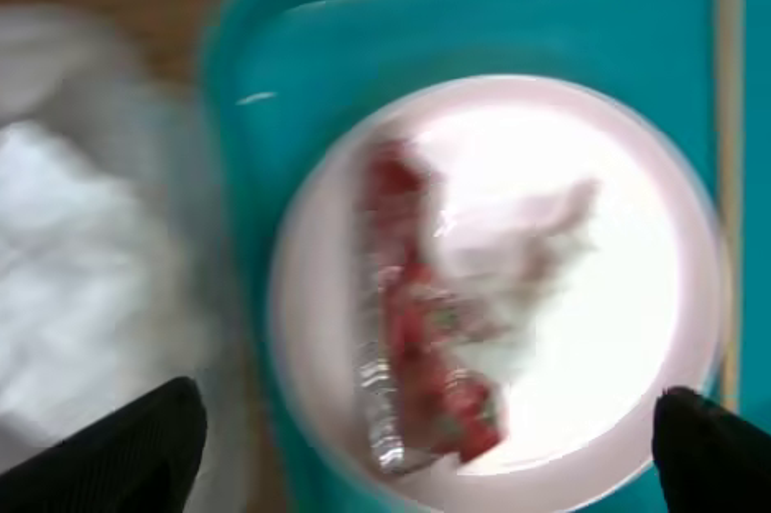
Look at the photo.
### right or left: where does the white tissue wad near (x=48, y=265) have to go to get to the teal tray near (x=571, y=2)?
right

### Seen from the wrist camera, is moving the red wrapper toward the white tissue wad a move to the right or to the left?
left

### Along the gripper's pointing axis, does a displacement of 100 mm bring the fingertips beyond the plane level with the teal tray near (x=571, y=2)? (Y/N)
N

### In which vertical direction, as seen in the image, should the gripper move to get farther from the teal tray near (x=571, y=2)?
down

